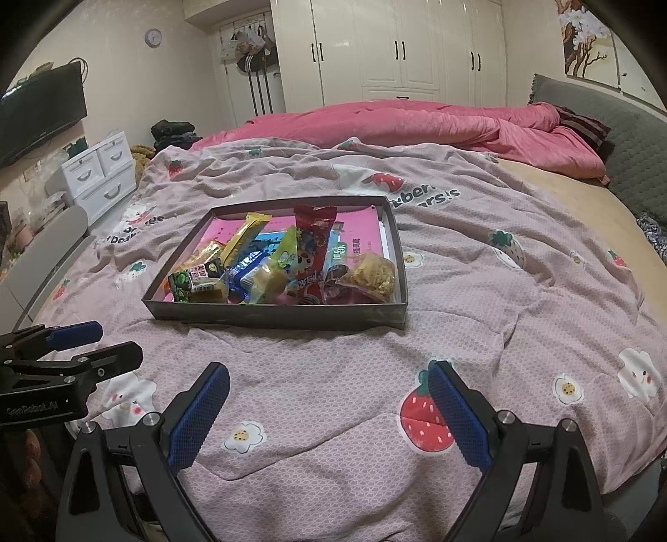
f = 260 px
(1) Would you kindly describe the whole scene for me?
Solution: This is a bedroom with a large bed covered by a patterned quilt, and a shallow open box of packaged items rests on top. Cupboards line the back wall, while a wall-mounted screen and a small chest of drawers are on the left. Black gripper jaws with blue pads reach in from the bottom of the view.
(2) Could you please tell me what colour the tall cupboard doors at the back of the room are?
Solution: The tall cupboard doors are white.
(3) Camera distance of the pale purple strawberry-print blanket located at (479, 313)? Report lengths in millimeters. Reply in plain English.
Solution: Relative to the camera, the pale purple strawberry-print blanket located at (479, 313) sits at a depth of 217 millimeters.
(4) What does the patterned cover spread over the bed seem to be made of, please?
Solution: It seems to be made of soft, quilted fabric.
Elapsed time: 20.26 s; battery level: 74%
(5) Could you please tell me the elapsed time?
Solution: 20.26 s
